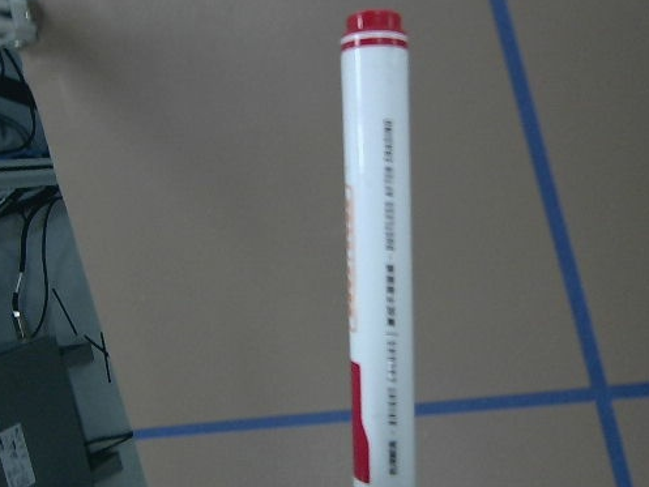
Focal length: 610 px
Is the distance from the camera to the red pen at (376, 270) greater than the distance to pixel (237, 33)?
[A] Yes
[B] No
B
Between pixel (129, 43) and pixel (315, 414), what's the distance?
[A] 32 cm
[B] 11 cm
[C] 55 cm
[D] 19 cm
A
what is distance of pixel (332, 330) to the camera
[A] 27 cm
[B] 45 cm
B
Can you tell how far pixel (513, 209) is from the camera?
[A] 63 cm
[B] 23 cm
[C] 38 cm
[D] 14 cm
C
Estimate the camera's range to pixel (123, 274).
[A] 101 cm
[B] 52 cm
B
the depth at pixel (129, 43)?
[A] 25 cm
[B] 47 cm
B
Could you work out the distance between the red pen at (376, 270) and pixel (603, 315)?
[A] 58 cm
[B] 31 cm
B
